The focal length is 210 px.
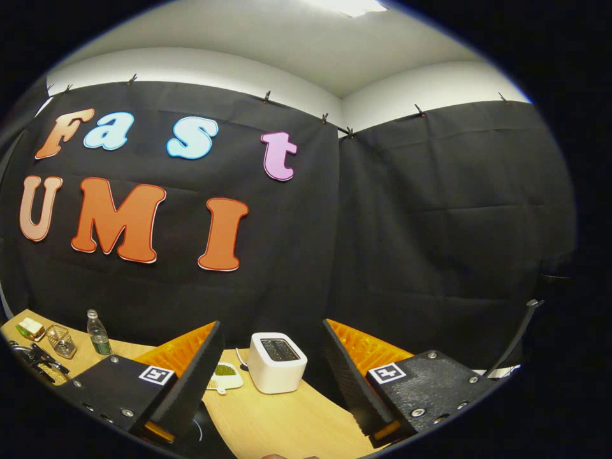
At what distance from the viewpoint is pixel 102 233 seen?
0.43 metres

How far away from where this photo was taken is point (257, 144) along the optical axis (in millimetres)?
781

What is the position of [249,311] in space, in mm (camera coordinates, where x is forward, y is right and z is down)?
(715, -204, 349)

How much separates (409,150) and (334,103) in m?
1.40

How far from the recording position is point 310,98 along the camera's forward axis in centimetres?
159.5

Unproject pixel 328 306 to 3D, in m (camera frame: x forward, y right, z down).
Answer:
(0.919, 0.118, 0.402)

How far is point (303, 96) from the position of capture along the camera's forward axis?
5.104ft

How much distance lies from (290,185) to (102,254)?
774mm

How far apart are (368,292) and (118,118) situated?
1304 millimetres

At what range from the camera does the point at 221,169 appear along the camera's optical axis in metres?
0.68

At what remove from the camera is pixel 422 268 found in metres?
0.71

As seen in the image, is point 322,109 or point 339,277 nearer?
point 339,277

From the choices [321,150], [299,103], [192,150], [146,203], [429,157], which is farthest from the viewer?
[299,103]

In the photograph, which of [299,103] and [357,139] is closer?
[357,139]

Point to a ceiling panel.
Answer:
(349, 4)

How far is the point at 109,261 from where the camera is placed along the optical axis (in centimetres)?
44.1

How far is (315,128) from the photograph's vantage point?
39.66 inches

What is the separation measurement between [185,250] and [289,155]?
617mm
